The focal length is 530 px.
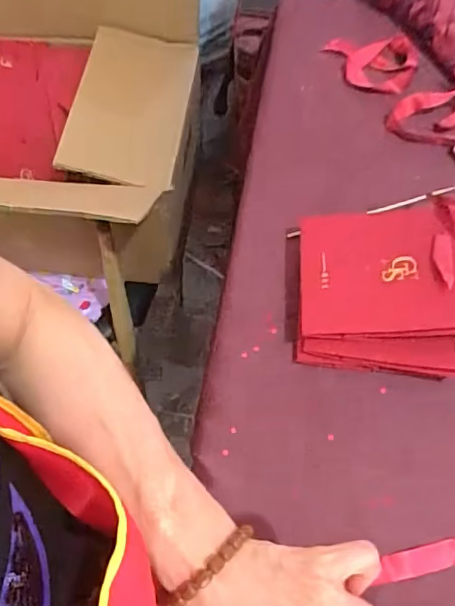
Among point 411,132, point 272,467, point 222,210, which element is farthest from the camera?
point 222,210

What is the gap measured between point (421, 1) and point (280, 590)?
766 millimetres

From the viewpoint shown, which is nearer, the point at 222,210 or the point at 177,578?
the point at 177,578

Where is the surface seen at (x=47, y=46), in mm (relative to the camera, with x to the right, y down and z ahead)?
(-378, -515, 1174)

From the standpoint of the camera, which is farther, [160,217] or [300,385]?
[160,217]

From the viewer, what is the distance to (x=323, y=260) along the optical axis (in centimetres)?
54.2

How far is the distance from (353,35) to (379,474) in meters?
0.592

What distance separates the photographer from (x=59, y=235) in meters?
0.824

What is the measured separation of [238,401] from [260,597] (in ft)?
0.796

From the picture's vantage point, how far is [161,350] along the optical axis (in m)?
1.591

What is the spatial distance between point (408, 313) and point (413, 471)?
138mm

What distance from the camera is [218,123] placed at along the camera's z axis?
157.7 centimetres

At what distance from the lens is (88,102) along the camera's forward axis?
955mm

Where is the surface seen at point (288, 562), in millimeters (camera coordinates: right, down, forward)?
(32, 138, 268)

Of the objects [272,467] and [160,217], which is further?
[160,217]

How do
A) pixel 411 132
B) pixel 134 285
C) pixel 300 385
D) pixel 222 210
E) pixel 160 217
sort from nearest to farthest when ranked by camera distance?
pixel 300 385, pixel 411 132, pixel 160 217, pixel 134 285, pixel 222 210

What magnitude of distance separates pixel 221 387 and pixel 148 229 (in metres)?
0.529

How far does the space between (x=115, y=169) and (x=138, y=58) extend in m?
0.242

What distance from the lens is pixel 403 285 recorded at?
0.513 meters

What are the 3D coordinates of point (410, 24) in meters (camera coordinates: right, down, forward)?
(0.232, -0.352, 0.798)

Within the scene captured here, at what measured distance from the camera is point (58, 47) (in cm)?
117.4

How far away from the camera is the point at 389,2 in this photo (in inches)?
32.17

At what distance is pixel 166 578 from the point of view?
26.1 cm
